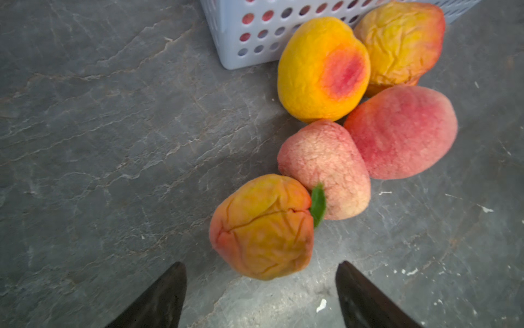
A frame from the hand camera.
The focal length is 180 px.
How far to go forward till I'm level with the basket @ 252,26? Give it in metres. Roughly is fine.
About 0.10 metres
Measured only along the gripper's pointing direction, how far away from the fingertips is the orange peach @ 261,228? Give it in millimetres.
About 16 millimetres
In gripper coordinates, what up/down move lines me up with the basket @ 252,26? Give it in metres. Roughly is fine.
Up: 0.11 metres
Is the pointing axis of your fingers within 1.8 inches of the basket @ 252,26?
No
